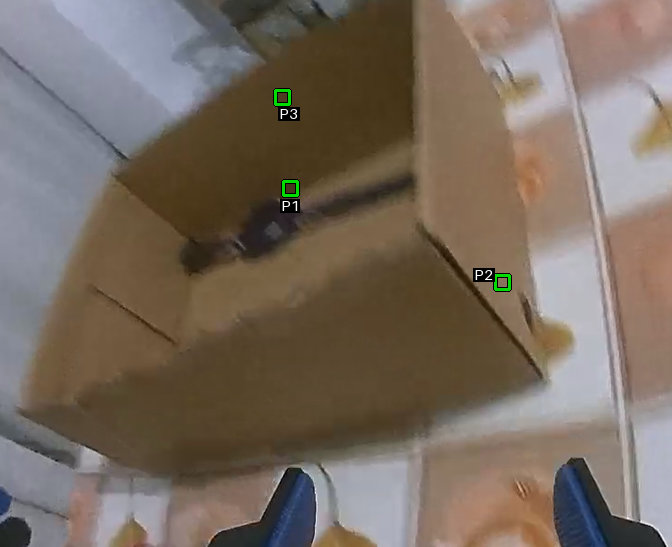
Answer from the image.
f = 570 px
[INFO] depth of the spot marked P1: 44.4 cm
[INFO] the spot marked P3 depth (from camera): 38.1 cm
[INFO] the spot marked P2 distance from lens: 21.5 cm
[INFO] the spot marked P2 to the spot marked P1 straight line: 26.0 cm
